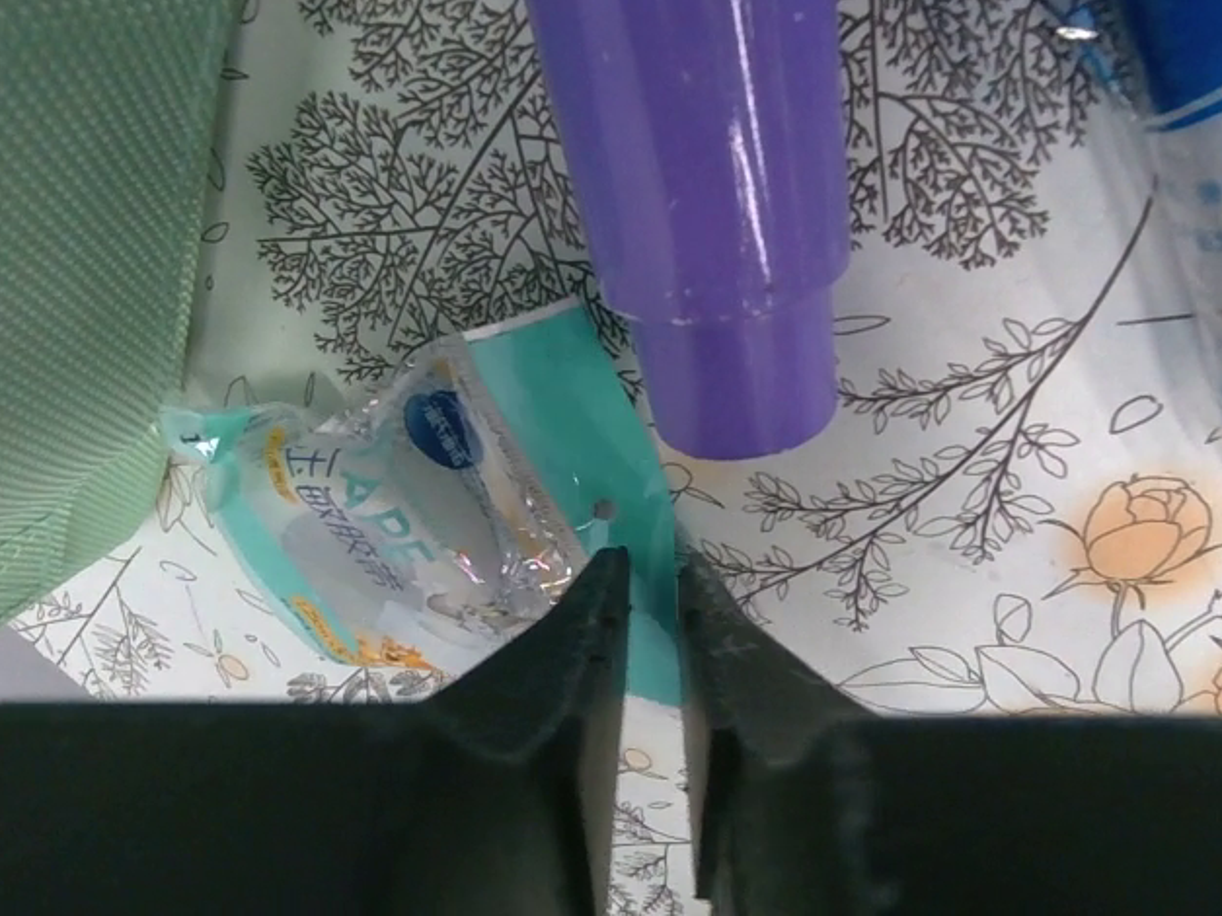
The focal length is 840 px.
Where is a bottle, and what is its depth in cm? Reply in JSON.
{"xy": [690, 63], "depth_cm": 7.9}
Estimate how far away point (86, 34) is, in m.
0.076
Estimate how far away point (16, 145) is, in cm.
7.6
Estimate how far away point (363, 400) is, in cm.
15.8
